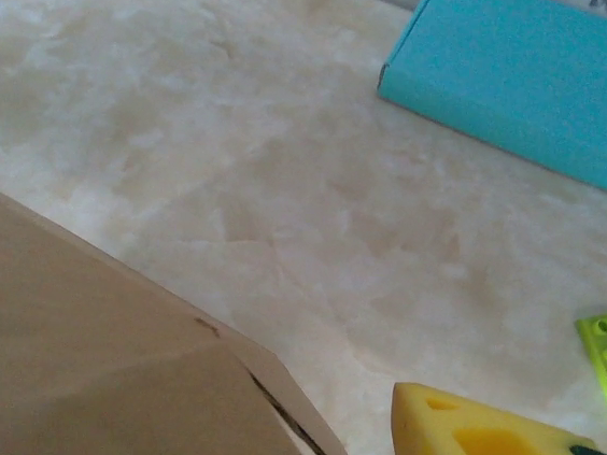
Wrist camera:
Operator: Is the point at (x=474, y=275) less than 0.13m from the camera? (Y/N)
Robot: N
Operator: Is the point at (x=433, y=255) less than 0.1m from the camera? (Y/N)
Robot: N
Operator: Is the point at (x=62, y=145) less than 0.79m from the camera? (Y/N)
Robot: Y
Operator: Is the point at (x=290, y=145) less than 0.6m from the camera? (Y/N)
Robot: Y
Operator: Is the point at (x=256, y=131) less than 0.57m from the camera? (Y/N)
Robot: Y
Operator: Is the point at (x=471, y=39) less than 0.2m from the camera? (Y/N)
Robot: N
